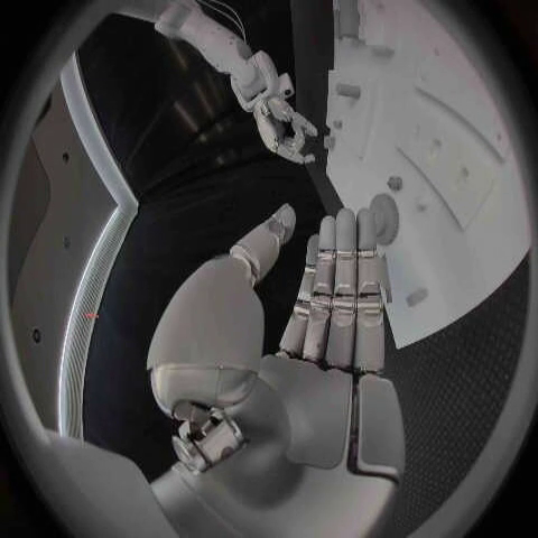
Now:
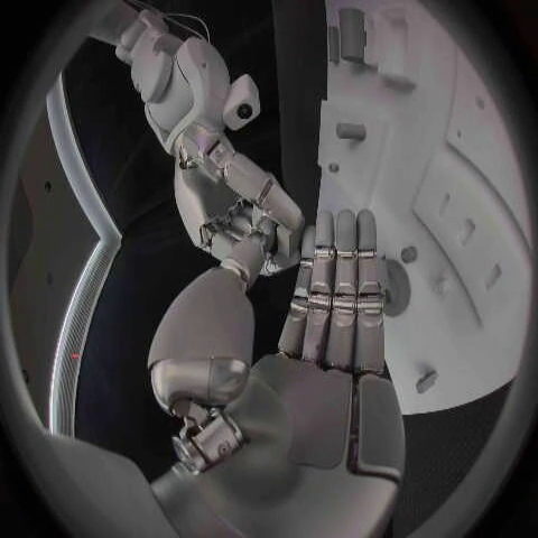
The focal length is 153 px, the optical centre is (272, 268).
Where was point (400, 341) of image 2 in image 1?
[394, 269]
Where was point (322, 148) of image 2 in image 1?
[329, 110]
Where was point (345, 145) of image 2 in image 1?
[346, 103]
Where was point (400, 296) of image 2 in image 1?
[391, 224]
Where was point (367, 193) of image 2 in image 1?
[363, 141]
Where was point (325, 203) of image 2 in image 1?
[333, 159]
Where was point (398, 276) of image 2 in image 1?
[388, 207]
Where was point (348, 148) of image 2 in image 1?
[348, 106]
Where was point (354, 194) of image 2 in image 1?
[354, 145]
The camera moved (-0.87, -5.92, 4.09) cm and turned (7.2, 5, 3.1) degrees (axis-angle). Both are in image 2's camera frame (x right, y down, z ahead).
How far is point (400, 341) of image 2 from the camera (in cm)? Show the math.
Match in image 1: (394, 269)
Lens distortion: too large to triangulate
Depth by eye ≈ 14.4 cm
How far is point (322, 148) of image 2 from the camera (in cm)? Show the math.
Match in image 1: (329, 110)
Lens distortion: too large to triangulate
Depth by eye ≈ 23.5 cm
